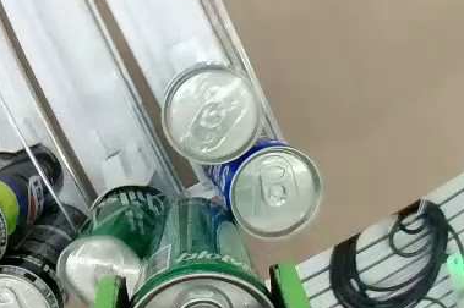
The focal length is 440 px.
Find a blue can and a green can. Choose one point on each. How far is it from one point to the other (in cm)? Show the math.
Blue can: pixel (269, 190), depth ~ 23.2 cm
Green can: pixel (112, 245), depth ~ 23.4 cm
Difference in the image plane ~ 9.0 cm
Depth difference = 23.4 - 23.2 = 0.2 cm
Distance = sqrt(difference in the image plane**2 + depth difference**2) = sqrt(9.0**2 + 0.2**2) = 9.0 cm
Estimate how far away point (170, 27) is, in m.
0.34
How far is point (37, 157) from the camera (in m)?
0.32
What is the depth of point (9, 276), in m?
0.23
